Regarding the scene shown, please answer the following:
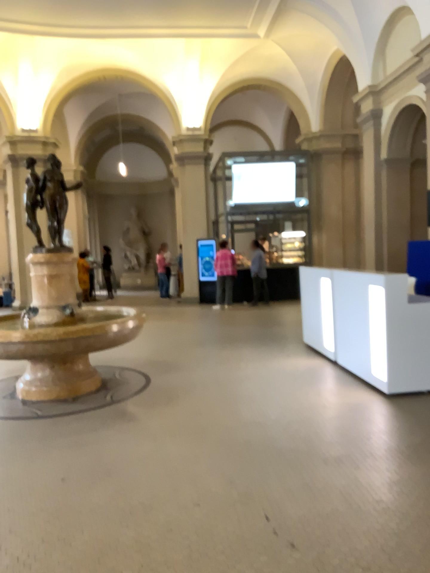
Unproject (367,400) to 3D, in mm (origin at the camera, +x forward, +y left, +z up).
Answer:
(4480, -1404, -1075)

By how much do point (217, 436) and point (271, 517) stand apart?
3.97ft

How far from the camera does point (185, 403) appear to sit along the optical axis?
4.62m

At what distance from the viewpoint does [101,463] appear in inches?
132

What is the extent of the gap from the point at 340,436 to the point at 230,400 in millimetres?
1258

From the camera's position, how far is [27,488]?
305 centimetres

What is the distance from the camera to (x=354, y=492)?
9.27ft

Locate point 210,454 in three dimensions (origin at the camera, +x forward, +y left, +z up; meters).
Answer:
(3.44, 0.04, -1.21)

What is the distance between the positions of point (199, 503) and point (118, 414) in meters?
1.78

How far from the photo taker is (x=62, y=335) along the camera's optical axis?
471 cm

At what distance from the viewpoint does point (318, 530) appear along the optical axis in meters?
2.46

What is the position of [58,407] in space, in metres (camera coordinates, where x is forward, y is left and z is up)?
(4.53, 1.48, -1.15)

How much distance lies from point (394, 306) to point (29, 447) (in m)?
3.33

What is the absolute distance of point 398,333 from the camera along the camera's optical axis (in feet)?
14.6

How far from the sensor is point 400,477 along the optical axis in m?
3.01

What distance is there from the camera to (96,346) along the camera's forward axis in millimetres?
4660
